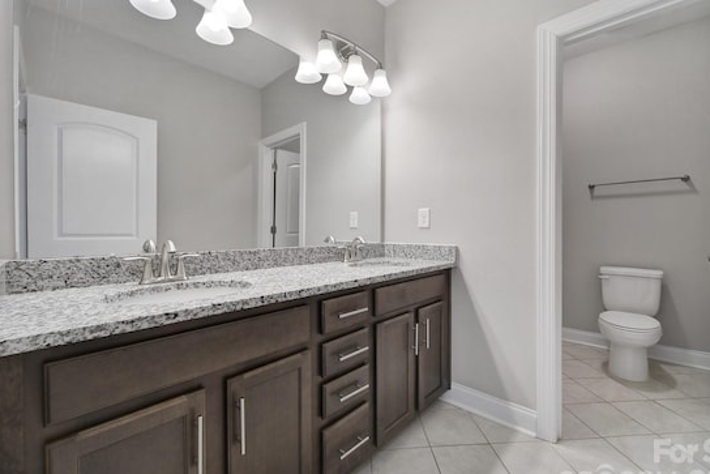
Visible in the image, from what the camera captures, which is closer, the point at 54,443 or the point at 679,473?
the point at 54,443

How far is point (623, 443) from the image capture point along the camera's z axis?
148 cm

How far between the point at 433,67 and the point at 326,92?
2.15 ft

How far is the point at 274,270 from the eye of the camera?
1.54m

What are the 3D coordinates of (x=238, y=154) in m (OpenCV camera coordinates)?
(-0.51, -0.36, 1.49)

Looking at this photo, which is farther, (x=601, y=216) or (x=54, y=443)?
(x=601, y=216)

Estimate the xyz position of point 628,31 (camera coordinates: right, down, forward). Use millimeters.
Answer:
(2119, -1586, 2470)

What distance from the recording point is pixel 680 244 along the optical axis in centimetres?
237

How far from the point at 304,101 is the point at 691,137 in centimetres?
280

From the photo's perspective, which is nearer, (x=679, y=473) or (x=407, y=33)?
(x=679, y=473)

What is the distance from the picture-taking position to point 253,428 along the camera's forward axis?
0.93 m

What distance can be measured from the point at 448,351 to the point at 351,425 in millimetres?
837

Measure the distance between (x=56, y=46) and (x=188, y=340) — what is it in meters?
1.03

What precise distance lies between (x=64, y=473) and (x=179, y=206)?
897mm

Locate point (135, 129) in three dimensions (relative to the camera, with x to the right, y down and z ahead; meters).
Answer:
(-0.78, -0.38, 1.23)

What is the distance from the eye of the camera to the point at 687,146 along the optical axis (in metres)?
2.34

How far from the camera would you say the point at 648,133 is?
8.22 ft

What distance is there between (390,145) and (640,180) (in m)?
2.06

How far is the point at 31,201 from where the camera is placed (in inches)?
41.5

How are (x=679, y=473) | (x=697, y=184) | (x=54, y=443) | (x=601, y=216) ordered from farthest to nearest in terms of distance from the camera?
(x=601, y=216) > (x=697, y=184) > (x=679, y=473) > (x=54, y=443)

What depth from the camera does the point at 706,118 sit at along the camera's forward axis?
2264 mm

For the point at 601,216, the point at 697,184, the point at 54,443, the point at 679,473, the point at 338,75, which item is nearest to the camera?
the point at 54,443

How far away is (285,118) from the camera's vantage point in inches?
66.2
